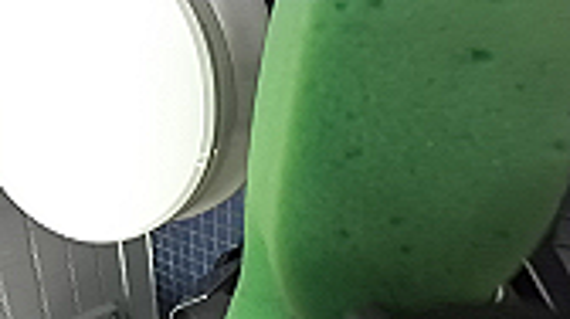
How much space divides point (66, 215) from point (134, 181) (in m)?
0.143

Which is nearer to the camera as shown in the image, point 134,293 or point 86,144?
point 86,144

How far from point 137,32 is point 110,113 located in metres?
0.076

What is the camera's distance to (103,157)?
289mm

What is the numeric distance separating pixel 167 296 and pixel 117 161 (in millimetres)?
1016

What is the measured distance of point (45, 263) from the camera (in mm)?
813

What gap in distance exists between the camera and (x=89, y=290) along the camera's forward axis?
0.929m

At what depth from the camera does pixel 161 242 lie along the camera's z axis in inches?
41.83

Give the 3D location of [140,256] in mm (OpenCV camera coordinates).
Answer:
(-496, 343, 1078)

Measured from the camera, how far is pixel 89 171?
1.006 feet

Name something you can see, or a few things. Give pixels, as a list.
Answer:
- bright green sponge (398,154)

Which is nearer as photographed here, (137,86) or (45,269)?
(137,86)

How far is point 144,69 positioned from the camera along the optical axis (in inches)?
9.52

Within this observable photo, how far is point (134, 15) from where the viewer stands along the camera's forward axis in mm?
233

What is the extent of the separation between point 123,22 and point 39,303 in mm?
930

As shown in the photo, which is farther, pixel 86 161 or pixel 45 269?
pixel 45 269

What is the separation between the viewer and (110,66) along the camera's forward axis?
0.254 metres

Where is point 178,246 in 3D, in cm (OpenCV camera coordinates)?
(-34.0, 28.9, 101.9)
